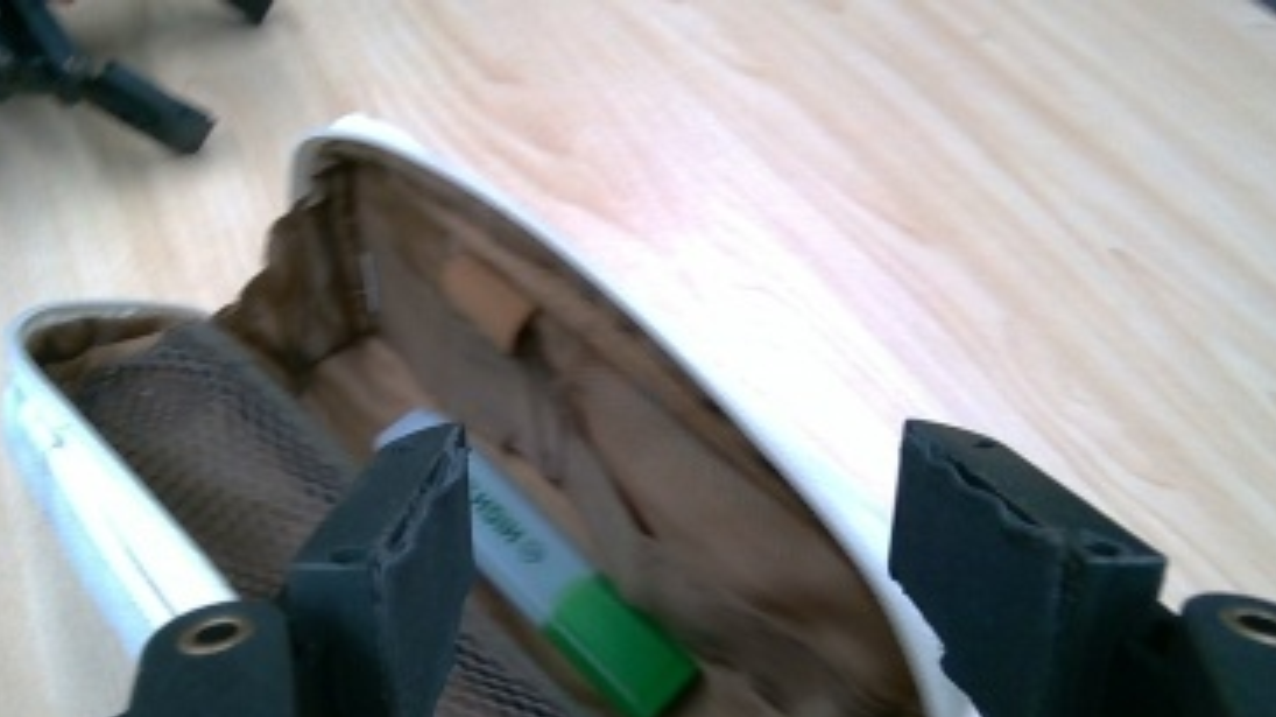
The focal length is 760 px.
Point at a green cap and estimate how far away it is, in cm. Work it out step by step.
Position in the image: (578, 606)
Opposite edges: (564, 594), (673, 703)
Apparent span = sqrt((673 - 564)^2 + (703 - 594)^2) = 154 px
Actual span ≈ 4.2 cm
Distance from the camera = focal length * actual span / apparent span = 760 * 4.2 / 154 = 20.7 cm
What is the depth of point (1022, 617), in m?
0.07
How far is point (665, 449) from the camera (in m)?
0.17
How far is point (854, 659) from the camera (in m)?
0.15
